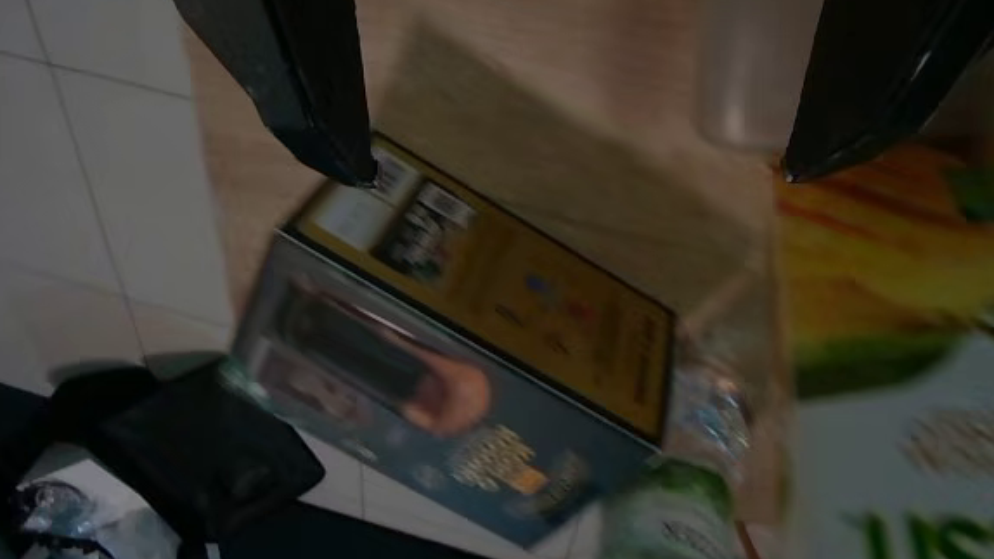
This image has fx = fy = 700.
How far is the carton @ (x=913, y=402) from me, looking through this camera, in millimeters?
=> 140 millimeters
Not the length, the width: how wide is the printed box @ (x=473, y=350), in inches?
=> 5.4 inches
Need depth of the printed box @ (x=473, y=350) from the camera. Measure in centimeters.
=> 22.1 centimeters
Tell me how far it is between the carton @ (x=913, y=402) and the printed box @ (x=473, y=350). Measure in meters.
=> 0.124 meters
